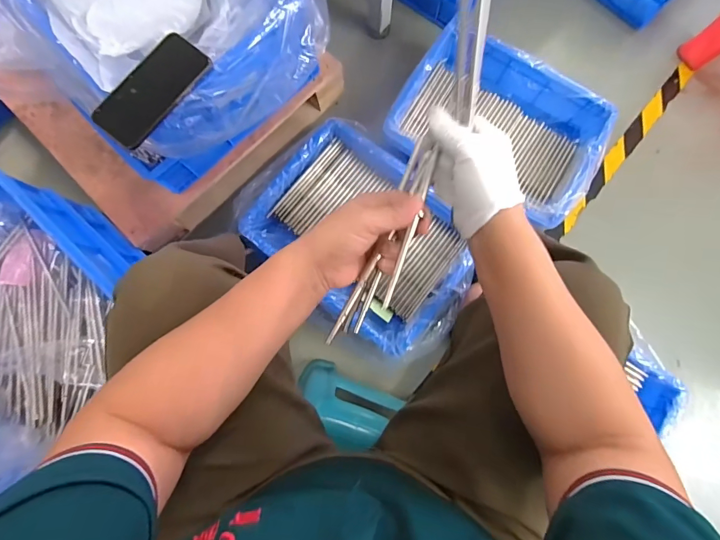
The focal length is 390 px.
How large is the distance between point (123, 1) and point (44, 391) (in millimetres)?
582

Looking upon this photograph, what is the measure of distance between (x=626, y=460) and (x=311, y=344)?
646mm

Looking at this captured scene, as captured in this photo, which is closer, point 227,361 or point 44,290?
point 227,361

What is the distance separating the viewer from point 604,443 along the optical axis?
0.971ft

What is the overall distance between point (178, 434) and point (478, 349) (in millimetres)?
300

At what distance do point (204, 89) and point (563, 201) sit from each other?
26.42 inches

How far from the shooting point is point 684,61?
0.946 m

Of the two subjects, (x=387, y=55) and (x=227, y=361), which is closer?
(x=227, y=361)

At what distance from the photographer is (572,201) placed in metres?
0.767

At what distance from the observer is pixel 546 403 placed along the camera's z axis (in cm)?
31.6

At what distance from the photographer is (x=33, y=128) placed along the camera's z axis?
79.3 cm

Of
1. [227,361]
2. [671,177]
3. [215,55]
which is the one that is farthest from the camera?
[671,177]

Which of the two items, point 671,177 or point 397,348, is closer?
point 397,348

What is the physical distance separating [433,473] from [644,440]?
0.662ft

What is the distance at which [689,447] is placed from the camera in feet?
2.862

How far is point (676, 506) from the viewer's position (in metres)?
0.249

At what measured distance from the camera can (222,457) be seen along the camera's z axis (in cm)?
38.1

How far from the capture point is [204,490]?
14.71 inches

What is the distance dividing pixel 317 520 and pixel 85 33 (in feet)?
2.108

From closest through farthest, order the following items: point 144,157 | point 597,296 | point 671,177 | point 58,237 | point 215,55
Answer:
point 597,296
point 215,55
point 58,237
point 144,157
point 671,177

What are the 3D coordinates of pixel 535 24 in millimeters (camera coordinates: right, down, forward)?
(449, -630, 946)

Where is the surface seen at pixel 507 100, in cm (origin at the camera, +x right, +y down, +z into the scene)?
(33.5, -38.7, 85.3)

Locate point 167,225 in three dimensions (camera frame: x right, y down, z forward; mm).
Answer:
(-380, -91, 777)
